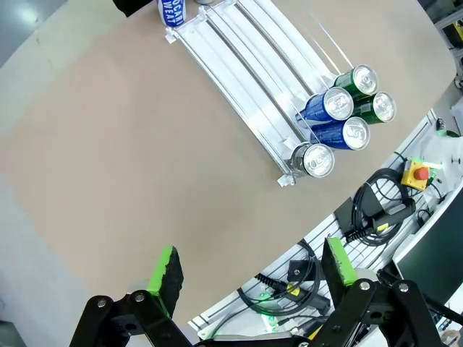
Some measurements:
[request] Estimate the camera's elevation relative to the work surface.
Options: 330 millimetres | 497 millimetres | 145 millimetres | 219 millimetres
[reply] 497 millimetres
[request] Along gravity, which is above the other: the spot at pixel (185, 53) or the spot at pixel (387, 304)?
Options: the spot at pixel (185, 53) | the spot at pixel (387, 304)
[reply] the spot at pixel (387, 304)
